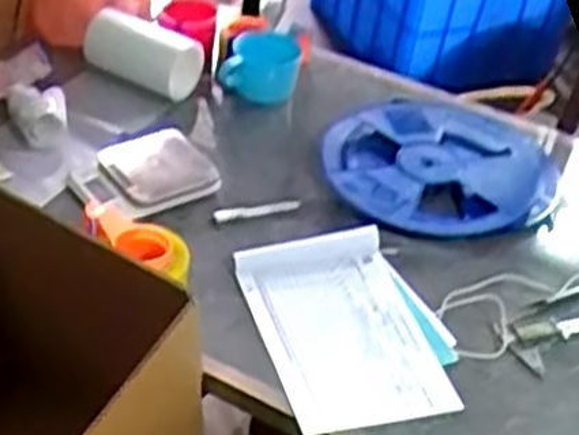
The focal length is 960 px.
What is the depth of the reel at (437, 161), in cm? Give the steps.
Edges: (320, 159), (554, 192)
Real size: about 35.5 cm
Size in pixels = sqrt((554 - 320)^2 + (192 - 159)^2) = 236 px
Depth = focal length * real size / size in pixels = 960 * 35.5 / 236 = 144.4 cm
